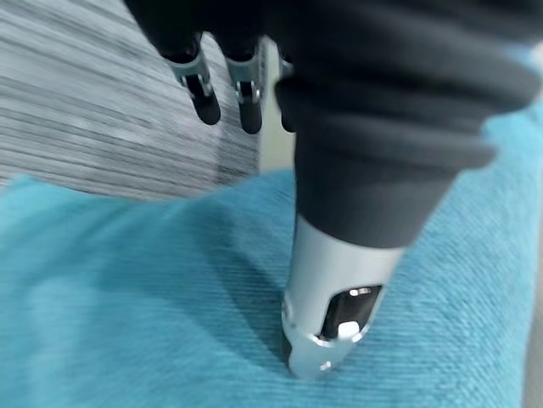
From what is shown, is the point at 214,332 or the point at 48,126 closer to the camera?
the point at 214,332

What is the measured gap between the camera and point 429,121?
4.9 centimetres

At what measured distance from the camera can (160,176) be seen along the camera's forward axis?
43.0cm

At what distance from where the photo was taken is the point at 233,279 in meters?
0.105

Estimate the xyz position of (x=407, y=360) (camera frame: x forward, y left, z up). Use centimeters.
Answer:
(7.8, -3.8, -4.1)

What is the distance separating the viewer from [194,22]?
88 mm

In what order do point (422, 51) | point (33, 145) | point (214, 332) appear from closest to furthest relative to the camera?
point (422, 51) < point (214, 332) < point (33, 145)

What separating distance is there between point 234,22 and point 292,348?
10.4 centimetres

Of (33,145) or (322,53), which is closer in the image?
(322,53)

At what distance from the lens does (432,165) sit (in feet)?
0.169

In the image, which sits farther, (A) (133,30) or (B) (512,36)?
(A) (133,30)

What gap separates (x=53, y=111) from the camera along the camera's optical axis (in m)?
0.355

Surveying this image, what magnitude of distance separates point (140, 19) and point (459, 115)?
0.341ft

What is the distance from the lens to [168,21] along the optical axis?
0.294ft

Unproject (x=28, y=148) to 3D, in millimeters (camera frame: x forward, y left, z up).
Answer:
(337, 316, 90)

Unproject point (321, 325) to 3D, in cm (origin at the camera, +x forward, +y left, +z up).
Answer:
(7.3, -1.2, -2.9)

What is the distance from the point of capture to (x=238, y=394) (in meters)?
0.082

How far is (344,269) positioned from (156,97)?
18.91 inches

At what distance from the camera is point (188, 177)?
1.501 feet

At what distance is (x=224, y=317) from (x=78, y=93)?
43.5 centimetres

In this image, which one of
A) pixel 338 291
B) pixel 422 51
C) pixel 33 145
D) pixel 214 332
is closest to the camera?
pixel 422 51

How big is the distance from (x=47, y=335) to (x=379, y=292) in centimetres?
13.4

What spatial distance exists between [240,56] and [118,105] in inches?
14.41
